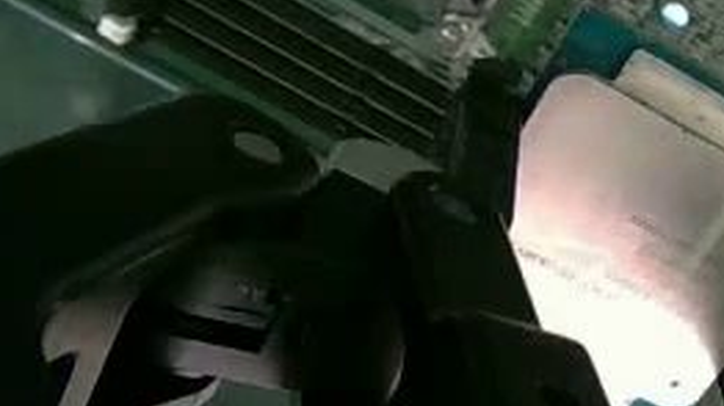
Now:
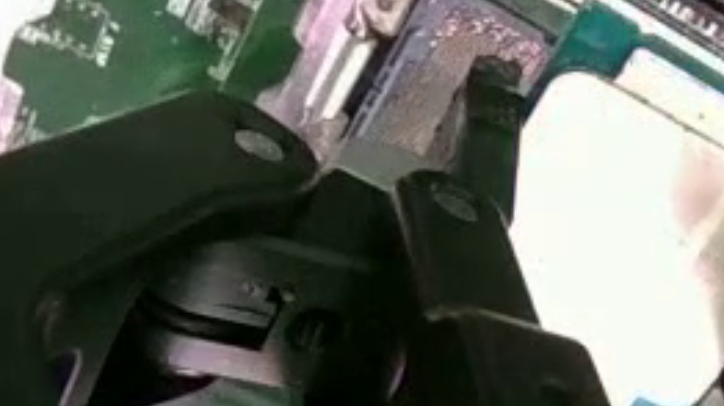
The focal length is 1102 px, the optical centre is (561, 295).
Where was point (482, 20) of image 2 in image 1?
out of view
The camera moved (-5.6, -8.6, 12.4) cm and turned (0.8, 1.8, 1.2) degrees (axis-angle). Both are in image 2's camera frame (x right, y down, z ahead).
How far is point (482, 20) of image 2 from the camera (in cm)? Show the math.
Same point in image 1: out of view, so can't triangulate
Depth ≈ 19.7 cm
